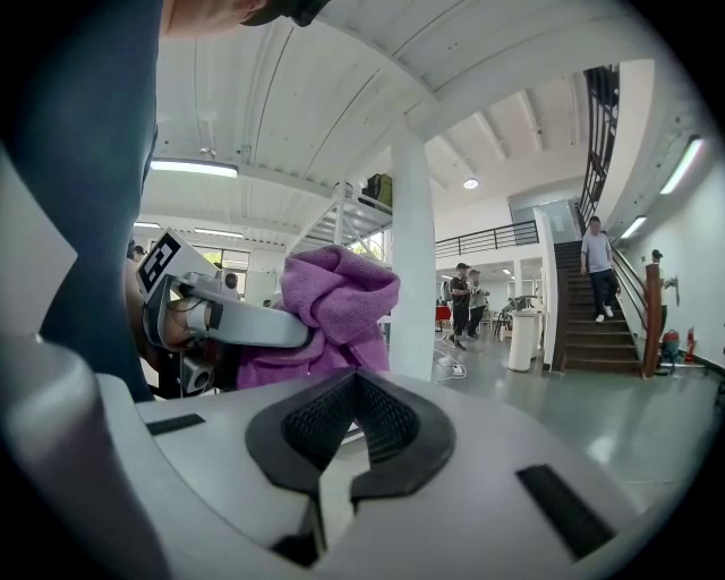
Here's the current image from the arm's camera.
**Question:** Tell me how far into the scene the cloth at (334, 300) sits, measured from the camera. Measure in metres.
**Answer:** I'd estimate 0.13 metres.

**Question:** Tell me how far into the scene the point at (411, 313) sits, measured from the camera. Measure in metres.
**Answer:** I'd estimate 1.11 metres.

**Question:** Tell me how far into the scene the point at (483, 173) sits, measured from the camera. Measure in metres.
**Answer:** I'd estimate 5.17 metres.

